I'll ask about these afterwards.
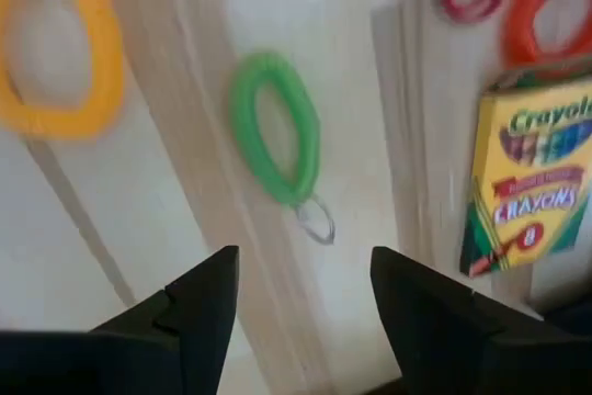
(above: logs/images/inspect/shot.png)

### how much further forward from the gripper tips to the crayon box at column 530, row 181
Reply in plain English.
It's 71 mm.

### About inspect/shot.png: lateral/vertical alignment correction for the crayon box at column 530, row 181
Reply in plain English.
116 mm right and 3 mm up in the end effector's frame.

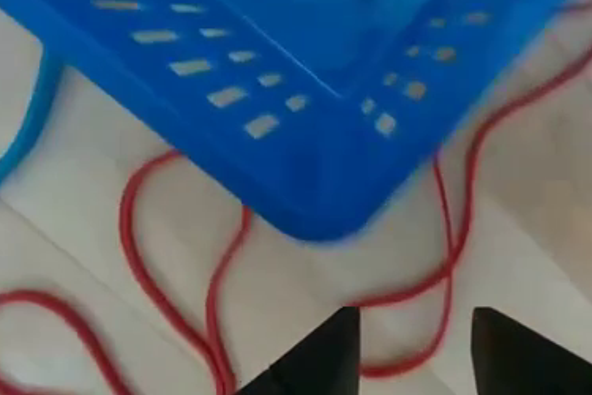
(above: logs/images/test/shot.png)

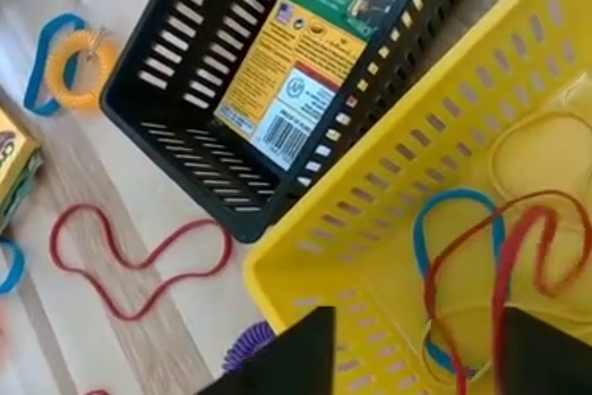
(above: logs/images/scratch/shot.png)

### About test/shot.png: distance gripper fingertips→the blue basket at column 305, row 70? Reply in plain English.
I'd put it at 62 mm.

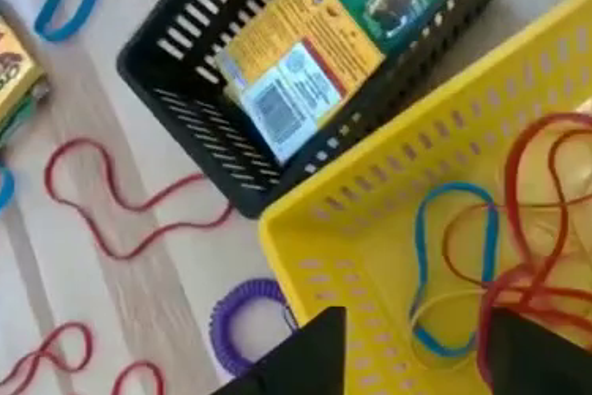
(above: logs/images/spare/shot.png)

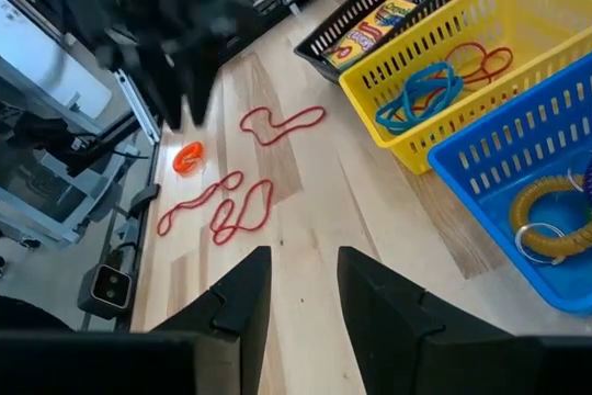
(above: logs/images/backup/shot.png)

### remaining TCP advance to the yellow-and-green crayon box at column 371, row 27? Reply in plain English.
321 mm along the approach axis.

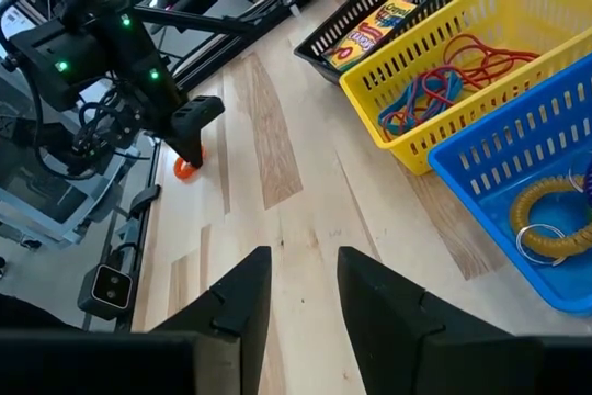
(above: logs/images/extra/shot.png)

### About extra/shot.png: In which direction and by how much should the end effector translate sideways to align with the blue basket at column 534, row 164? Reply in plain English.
158 mm right to line up with the blue basket at column 534, row 164.

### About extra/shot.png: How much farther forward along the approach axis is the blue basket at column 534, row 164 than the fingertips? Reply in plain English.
The blue basket at column 534, row 164 is 126 mm ahead.

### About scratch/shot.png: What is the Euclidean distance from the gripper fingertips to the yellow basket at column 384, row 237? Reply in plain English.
Roughly 103 mm.

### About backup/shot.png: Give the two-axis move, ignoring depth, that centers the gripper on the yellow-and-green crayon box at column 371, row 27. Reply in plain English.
Adjust 94 mm right and 94 mm up.

